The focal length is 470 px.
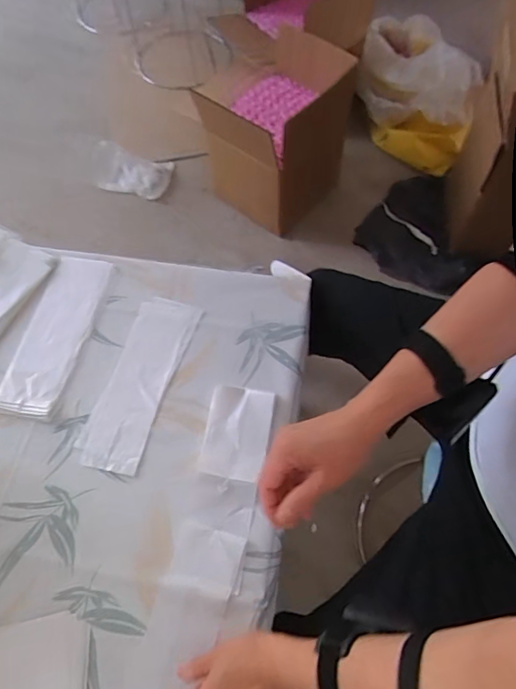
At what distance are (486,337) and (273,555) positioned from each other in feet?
1.12

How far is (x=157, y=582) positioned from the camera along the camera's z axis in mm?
529

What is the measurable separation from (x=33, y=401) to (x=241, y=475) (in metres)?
0.30

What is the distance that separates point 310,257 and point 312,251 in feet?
0.07

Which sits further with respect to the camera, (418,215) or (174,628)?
(418,215)

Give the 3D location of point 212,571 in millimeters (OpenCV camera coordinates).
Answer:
(-51, 259, 535)

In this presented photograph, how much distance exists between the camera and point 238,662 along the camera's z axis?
42.2 cm

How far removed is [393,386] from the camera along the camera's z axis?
1.304 ft

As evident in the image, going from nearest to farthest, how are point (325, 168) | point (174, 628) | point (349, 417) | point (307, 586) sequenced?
point (349, 417) < point (174, 628) < point (307, 586) < point (325, 168)

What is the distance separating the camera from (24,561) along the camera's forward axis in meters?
0.54

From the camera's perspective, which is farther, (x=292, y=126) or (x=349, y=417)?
(x=292, y=126)

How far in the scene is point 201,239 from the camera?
134.6 centimetres

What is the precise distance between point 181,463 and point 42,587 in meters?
0.20

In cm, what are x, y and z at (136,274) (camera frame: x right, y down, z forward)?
(-18.7, -10.7, 72.0)

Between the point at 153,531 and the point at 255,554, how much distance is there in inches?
4.83

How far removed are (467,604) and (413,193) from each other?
111.2 centimetres

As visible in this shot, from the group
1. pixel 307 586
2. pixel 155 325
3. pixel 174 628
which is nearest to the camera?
pixel 174 628

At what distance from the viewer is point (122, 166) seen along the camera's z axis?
1.38 metres

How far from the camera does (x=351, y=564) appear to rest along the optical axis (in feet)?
3.00

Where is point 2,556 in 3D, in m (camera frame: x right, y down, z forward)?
(-0.296, 0.246, 0.543)

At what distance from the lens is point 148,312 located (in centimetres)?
68.8

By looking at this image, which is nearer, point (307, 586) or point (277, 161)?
point (307, 586)

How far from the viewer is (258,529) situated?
554 millimetres
